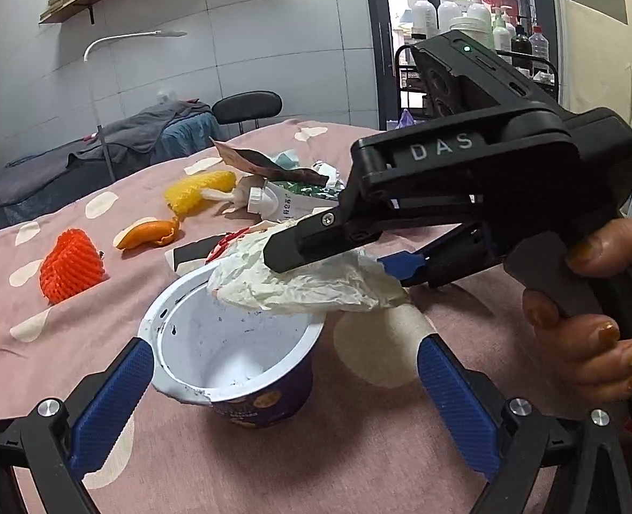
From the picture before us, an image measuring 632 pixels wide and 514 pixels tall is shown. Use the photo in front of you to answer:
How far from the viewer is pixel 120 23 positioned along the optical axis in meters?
1.142

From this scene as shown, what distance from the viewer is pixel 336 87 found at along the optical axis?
1341 mm

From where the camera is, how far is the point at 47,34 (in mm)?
1106

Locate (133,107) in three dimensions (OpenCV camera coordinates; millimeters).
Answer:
(-959, -794, 1416)

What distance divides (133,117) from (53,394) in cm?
107.8

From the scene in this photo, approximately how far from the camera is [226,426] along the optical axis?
15.5 centimetres

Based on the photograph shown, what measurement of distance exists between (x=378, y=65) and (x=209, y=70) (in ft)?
2.582

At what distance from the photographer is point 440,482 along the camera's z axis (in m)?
0.117

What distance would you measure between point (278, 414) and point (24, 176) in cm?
157.7

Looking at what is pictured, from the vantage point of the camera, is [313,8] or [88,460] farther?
[313,8]

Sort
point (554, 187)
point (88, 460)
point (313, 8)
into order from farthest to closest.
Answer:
1. point (313, 8)
2. point (554, 187)
3. point (88, 460)

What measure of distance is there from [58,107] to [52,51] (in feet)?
1.238

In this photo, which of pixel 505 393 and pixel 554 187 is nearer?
pixel 554 187

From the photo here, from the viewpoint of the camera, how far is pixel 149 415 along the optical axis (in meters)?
0.163

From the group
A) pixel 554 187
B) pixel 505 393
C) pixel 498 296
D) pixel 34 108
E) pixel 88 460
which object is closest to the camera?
pixel 88 460

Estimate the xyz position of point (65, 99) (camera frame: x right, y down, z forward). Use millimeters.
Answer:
(-1477, -936, 1367)

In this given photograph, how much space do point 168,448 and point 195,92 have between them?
160.7 cm

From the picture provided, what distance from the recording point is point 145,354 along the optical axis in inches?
4.02

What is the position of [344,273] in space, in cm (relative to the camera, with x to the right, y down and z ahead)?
(1.2, 0.7, 14.0)

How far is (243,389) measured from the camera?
0.375 feet

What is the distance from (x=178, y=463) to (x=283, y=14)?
1.554m

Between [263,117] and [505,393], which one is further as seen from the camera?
[263,117]

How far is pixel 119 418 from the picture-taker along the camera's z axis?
77mm
